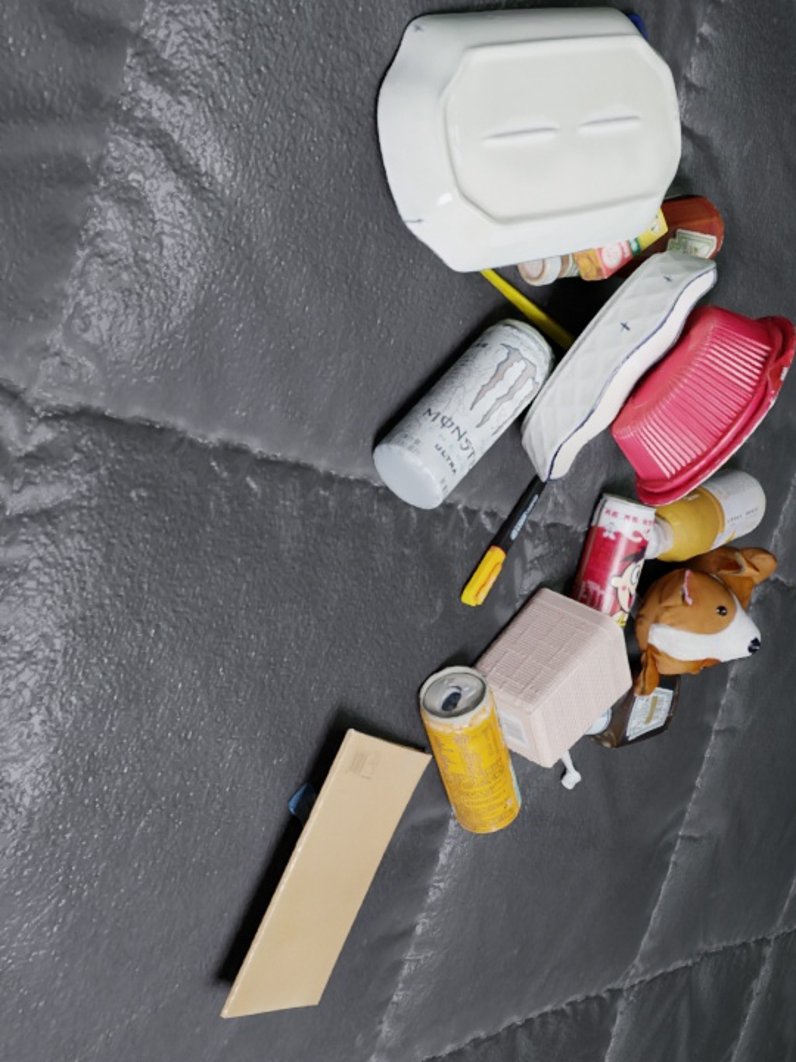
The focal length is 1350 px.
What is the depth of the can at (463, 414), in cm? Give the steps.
Edge pixels: (540, 333), (393, 494)
Real size across the view ≈ 15.2 cm
Apparent size = √((540 - 393)² + (494 - 333)²) = 218 px
Depth = focal length · real size / apparent size = 1350 · 15.2 / 218 = 94.1 cm
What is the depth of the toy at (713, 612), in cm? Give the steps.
Edge pixels: (771, 553), (636, 695)
Real size across the view ≈ 18.5 cm
Apparent size = √((771 - 636)² + (695 - 553)²) = 196 px
Depth = focal length · real size / apparent size = 1350 · 18.5 / 196 = 127.4 cm
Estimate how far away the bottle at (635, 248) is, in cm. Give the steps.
Edge pixels: (517, 266), (723, 221)
Real size across the view ≈ 16.3 cm
Apparent size = √((723 - 517)² + (266 - 221)²) = 211 px
Depth = focal length · real size / apparent size = 1350 · 16.3 / 211 = 104.3 cm
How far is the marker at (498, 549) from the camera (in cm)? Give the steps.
Edge pixels: (540, 477), (467, 606)
Real size across the view ≈ 11.8 cm
Apparent size = √((540 - 467)² + (606 - 477)²) = 148 px
Depth = focal length · real size / apparent size = 1350 · 11.8 / 148 = 107.6 cm
